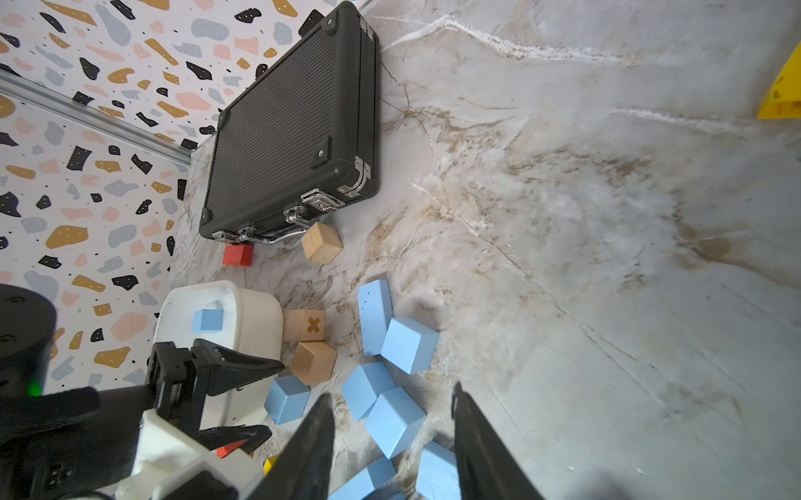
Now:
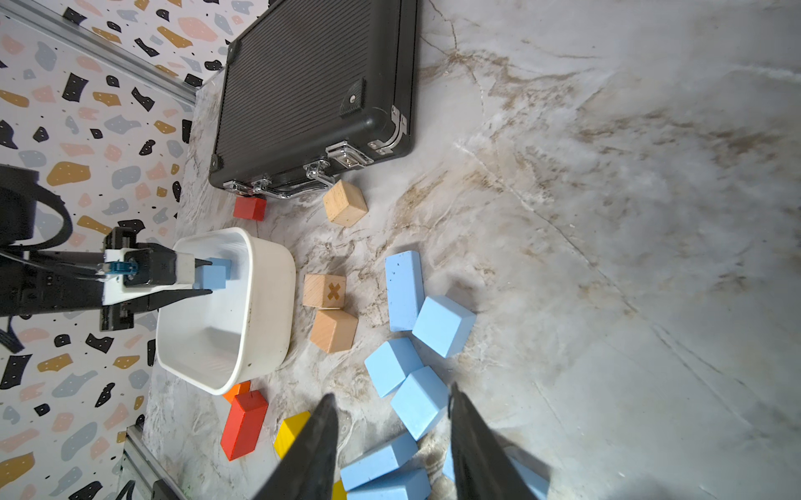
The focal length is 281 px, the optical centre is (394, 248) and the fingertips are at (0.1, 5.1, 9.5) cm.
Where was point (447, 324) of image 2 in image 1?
[409, 341]
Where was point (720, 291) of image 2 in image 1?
[627, 289]
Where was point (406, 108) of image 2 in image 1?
[369, 157]
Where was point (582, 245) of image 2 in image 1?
[518, 261]
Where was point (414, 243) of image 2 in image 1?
[382, 273]
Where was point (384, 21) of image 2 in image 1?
[345, 90]
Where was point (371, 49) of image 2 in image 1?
[335, 112]
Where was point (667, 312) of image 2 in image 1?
[590, 311]
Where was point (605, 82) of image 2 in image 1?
[523, 126]
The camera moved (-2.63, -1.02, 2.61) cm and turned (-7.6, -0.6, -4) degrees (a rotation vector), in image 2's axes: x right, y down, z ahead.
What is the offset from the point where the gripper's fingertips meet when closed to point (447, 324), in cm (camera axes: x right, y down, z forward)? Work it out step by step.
Match in image 1: (409, 341)
Lens distortion: small
Corrected for the turn = (409, 341) rotated by (7.6, 0.6, 4) degrees = (406, 302)
Parallax in x = 406 − 447 = -41 px
Pixels from centre = 406 − 394 = 12 px
Depth = (focal length × move right − pixels from centre × move ahead) ÷ parallax = (281 × (-2.63) − 12 × 2.61) ÷ (-41) = (-739.03 − 31.32) ÷ (-41) = -770.35 ÷ (-41) = 18.8 cm
Right of the camera ≈ 3.6 cm
Down from the camera ≈ 4.8 cm
From the fingertips = (right, down, depth) − fingertips = (3.6, 4.8, 18.8) − (0.1, 5.1, 9.5) = (3.5, -0.3, 9.3) cm
Between the fingers? no
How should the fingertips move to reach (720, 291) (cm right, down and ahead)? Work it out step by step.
Match in image 1: (627, 289)
Lens distortion: small
Corrected for the turn = (627, 289) rotated by (7.6, 0.6, 4) degrees = (627, 268)
Parallax in x = 627 − 720 = -93 px
Pixels from centre = 627 − 394 = 233 px
Depth = (focal length × move right − pixels from centre × move ahead) ÷ parallax = (281 × (-2.63) − 233 × 2.61) ÷ (-93) = (-739.03 − 608.13) ÷ (-93) = -1347.16 ÷ (-93) = 14.5 cm
Right of the camera = (x − centre x) × depth ÷ focal length = (720 − 394) × 14.5 ÷ 281 = 16.8 cm
Down from the camera = (y − centre y) × depth ÷ focal length = (291 − 248) × 14.5 ÷ 281 = 2.2 cm
From the fingertips = (right, down, depth) − fingertips = (16.8, 2.2, 14.5) − (0.1, 5.1, 9.5) = (16.7, -2.9, 5.0) cm
Between the fingers? no
